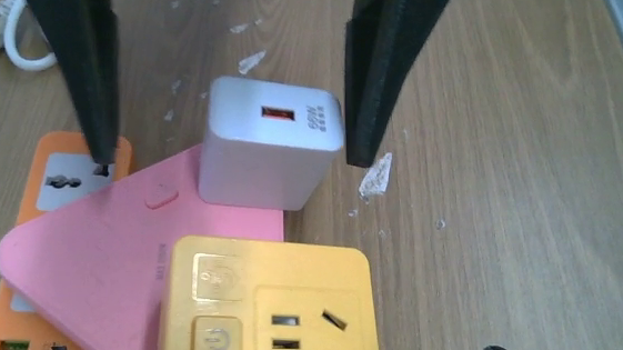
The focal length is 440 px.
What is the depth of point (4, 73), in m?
0.33
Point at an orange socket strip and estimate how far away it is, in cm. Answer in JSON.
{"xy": [17, 333], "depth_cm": 18.5}
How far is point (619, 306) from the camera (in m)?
0.18
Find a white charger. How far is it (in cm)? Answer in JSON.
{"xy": [273, 139], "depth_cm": 15.4}
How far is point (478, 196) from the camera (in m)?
0.21
